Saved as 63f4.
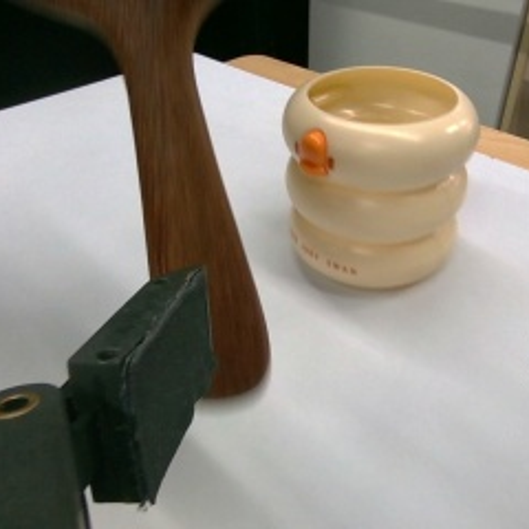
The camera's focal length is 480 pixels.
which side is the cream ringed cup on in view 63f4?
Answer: right
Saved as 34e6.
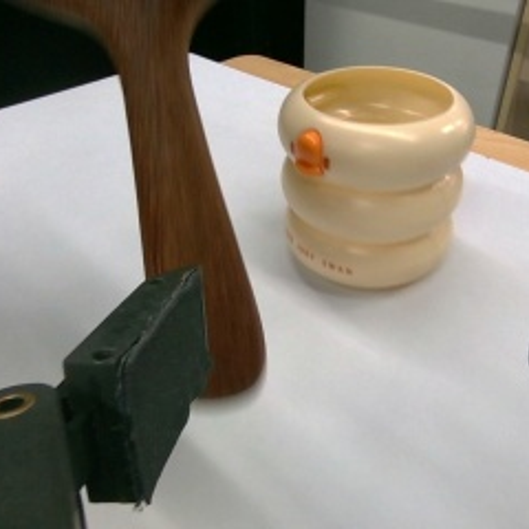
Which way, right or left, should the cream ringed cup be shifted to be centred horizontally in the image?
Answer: left
